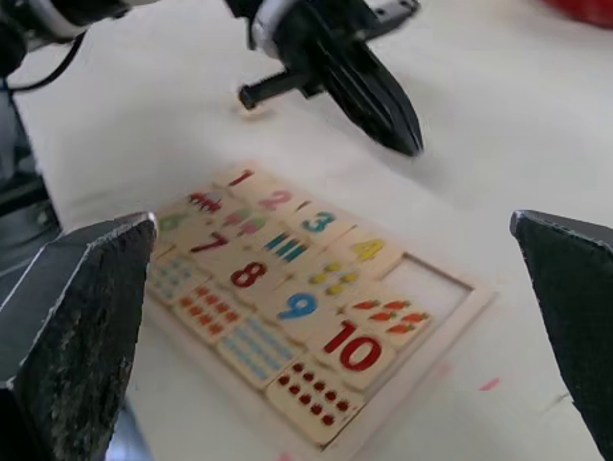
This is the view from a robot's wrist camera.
For the spot at pixel (x=222, y=334) versus the spot at pixel (x=223, y=453), closer to the camera is the spot at pixel (x=223, y=453).
In the depth comparison of the spot at pixel (x=232, y=231) and the spot at pixel (x=130, y=307), the closer one is the spot at pixel (x=130, y=307).
As the crow flies, the spot at pixel (x=223, y=453) to the spot at pixel (x=171, y=181) is 21 cm.
The camera sees the spot at pixel (x=409, y=389) at a depth of 23 cm.
The spot at pixel (x=576, y=269) sits 8 cm from the camera.
Measured in 3D, the distance from the spot at pixel (x=232, y=231) to the spot at pixel (x=130, y=307) is 23 cm.
Relative to the camera, the spot at pixel (x=171, y=181) sits at a depth of 37 cm.
The spot at pixel (x=409, y=389) and the spot at pixel (x=576, y=269) sit about 16 cm from each other.
